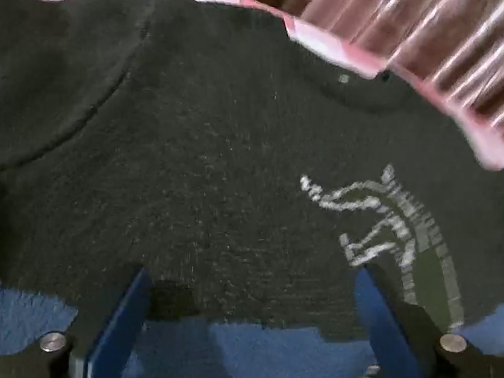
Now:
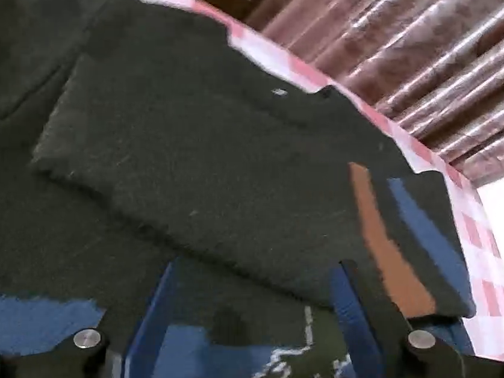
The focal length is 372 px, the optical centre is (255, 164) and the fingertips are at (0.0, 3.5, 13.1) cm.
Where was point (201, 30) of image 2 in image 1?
[258, 24]
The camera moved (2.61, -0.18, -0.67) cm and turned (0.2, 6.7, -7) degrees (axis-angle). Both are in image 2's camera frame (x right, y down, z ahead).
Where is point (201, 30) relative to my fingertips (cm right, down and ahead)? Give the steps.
Same point in image 1: (258, 24)
Lens distortion: too large to triangulate
Depth ≈ 29.1 cm
Right of the camera ≈ -4.5 cm
Down from the camera ≈ -11.1 cm
Offset = (right, down, depth) - fingertips = (-4.5, -11.1, 29.1) - (0.0, 3.5, 13.1) = (-4.5, -14.6, 16.0) cm
Is that point where the fingertips would close? no
